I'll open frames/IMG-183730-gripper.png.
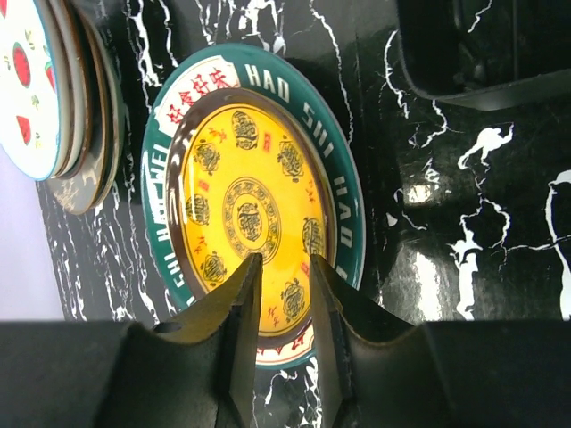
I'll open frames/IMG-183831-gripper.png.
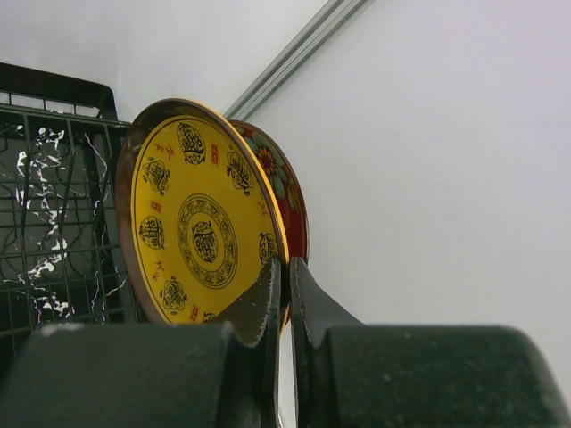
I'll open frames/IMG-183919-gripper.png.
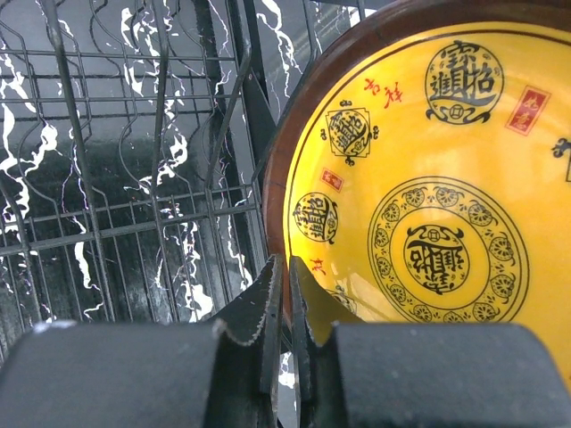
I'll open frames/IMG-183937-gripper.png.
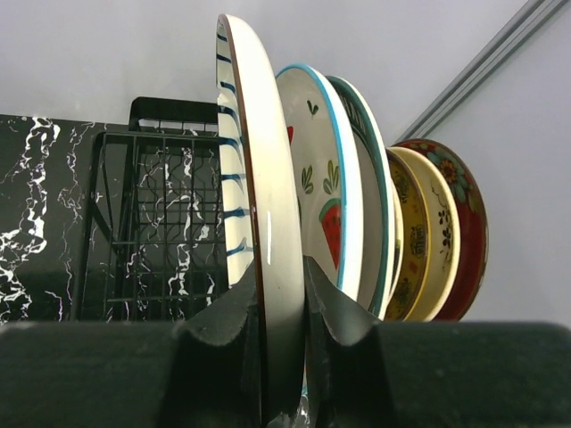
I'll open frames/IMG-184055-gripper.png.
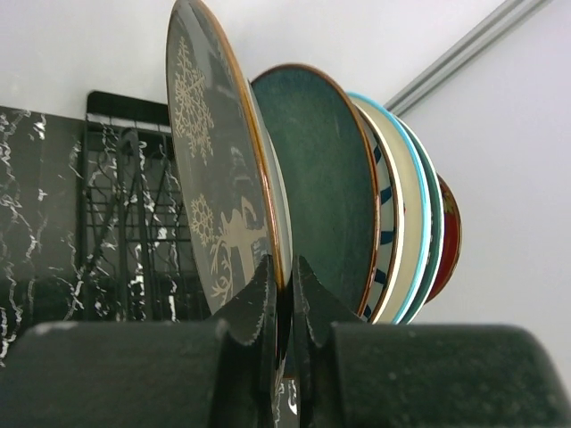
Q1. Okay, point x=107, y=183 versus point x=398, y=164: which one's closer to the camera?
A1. point x=398, y=164

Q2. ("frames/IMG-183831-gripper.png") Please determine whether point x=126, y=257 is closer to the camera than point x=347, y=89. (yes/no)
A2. yes

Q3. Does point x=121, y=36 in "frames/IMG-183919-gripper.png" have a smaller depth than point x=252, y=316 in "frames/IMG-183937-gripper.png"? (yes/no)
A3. no

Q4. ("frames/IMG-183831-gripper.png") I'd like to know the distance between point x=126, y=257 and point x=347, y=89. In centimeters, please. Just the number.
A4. 36.2

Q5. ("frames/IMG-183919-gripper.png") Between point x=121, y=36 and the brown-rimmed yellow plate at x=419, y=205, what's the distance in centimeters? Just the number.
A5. 32.7

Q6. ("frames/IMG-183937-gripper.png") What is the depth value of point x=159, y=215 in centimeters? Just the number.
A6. 51.9

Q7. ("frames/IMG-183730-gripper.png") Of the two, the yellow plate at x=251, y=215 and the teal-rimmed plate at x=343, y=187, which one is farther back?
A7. yellow plate

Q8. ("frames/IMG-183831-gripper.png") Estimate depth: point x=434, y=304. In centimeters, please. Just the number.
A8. 39.9

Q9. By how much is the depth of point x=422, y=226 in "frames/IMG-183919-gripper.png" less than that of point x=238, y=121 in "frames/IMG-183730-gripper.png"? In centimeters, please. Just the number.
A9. 8.3

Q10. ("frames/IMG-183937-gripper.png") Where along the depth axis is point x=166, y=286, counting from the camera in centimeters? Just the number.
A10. 48.2

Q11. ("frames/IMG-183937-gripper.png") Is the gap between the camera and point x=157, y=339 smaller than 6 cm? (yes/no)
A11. yes

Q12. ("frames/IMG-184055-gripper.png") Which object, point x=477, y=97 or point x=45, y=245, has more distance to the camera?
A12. point x=477, y=97

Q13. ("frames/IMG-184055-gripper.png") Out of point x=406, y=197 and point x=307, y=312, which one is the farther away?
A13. point x=406, y=197

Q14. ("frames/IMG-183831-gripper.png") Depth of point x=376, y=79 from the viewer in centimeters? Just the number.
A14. 43.5

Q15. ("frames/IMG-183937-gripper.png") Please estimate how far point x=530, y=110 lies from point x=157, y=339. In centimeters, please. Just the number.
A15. 54.2

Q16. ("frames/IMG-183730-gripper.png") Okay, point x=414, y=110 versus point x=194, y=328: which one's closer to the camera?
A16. point x=194, y=328

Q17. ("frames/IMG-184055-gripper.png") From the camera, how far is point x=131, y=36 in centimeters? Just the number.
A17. 41.5

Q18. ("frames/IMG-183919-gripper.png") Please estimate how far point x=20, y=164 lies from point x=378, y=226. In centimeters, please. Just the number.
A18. 29.3

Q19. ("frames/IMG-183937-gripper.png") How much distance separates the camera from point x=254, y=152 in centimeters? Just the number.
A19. 9.4

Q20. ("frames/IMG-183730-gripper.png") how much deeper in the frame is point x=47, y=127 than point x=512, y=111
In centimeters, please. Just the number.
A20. 20.1

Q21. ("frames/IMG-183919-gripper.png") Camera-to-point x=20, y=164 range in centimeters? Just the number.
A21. 27.7

